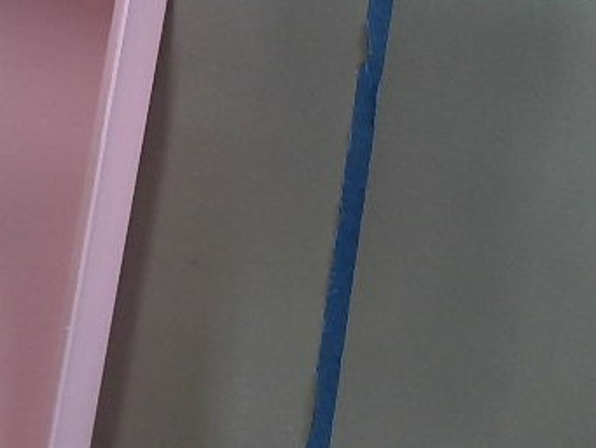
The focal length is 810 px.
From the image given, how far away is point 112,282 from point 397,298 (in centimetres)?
11.9

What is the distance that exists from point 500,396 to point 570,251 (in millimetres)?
68

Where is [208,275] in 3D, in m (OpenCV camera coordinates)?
(-0.038, 0.022, 0.347)

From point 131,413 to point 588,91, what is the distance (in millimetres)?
237

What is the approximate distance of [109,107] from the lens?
240mm

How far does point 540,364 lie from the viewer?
13.79 inches

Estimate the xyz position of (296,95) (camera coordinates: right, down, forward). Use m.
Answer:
(-0.001, -0.055, 0.342)

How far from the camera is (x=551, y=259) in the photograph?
347 millimetres

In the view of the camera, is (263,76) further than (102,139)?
Yes

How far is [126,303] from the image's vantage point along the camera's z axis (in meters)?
0.35

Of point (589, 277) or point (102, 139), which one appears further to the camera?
point (589, 277)

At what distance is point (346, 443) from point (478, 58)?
0.17 m

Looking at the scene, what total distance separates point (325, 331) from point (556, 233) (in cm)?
10.6

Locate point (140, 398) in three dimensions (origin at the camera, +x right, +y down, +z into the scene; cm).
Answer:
(-6.7, 7.4, 35.1)

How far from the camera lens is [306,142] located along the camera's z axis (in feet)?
1.13

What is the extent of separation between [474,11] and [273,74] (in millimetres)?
89

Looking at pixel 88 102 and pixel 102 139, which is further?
pixel 88 102

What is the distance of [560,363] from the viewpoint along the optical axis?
0.35 metres

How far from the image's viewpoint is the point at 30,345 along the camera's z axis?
347mm

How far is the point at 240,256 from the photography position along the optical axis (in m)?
0.35

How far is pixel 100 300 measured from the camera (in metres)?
0.30
